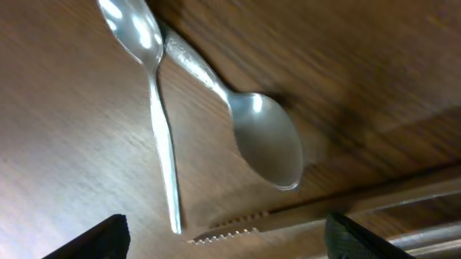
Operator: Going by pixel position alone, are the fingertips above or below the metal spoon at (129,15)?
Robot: below
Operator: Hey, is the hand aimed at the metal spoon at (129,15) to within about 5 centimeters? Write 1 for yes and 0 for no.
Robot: 0
